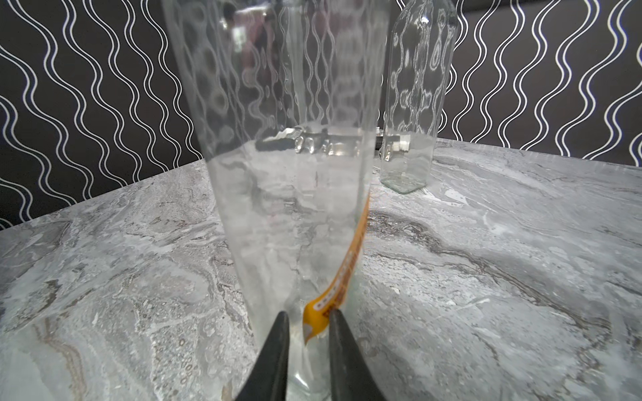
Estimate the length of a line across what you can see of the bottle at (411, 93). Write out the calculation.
Physical size ≈ 6.6 cm
Endpoints: (387, 88), (443, 100)
Apparent size = √((443 − 387)² + (100 − 88)²) = 57 px
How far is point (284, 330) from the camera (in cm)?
8.1
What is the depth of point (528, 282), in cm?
18.9
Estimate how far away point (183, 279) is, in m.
0.22
